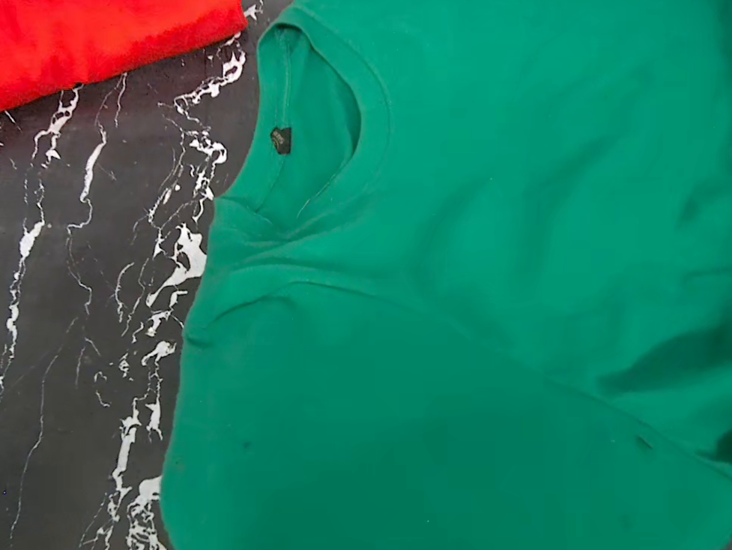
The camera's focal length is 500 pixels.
As far as I can tell, the cloth @ (547, 240) is 271 millimeters from the camera.
The distance of pixel (46, 192) from the cloth @ (547, 240) is about 327 millimeters.
The z-distance from the camera to pixel (102, 324) is 296 millimeters.
The distance from the camera to pixel (79, 246) is 318 millimeters.
From where the picture was taken, pixel (697, 102) is about 299 millimeters away.
